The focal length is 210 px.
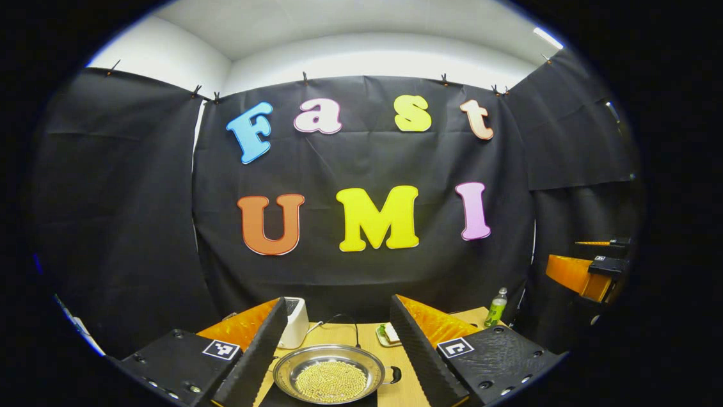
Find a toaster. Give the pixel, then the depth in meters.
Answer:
(293, 322), 0.493 meters

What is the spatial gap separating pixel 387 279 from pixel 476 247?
446 mm

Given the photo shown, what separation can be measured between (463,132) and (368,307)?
1.013m

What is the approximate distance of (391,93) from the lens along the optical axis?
860mm

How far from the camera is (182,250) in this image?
60.0 cm

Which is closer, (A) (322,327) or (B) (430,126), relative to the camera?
(A) (322,327)

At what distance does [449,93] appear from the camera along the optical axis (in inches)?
34.38

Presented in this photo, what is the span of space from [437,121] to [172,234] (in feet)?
4.332

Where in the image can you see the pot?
(329, 375)

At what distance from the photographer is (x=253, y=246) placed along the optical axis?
761mm

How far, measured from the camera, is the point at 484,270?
2.644 feet

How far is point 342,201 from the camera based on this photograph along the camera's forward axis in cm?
81.1

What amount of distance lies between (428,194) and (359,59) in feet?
3.377

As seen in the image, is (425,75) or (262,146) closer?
(262,146)

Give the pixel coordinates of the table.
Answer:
[411, 404]

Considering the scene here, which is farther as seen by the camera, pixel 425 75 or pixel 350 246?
pixel 425 75

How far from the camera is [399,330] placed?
11.3 centimetres

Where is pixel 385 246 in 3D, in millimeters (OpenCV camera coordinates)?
(99, 197, 805)

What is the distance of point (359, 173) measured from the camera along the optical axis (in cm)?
82.1

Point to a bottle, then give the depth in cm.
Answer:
(496, 307), 51.2 cm

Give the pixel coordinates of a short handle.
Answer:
(392, 375)

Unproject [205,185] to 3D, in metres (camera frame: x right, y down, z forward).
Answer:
(-0.733, -0.106, 0.762)
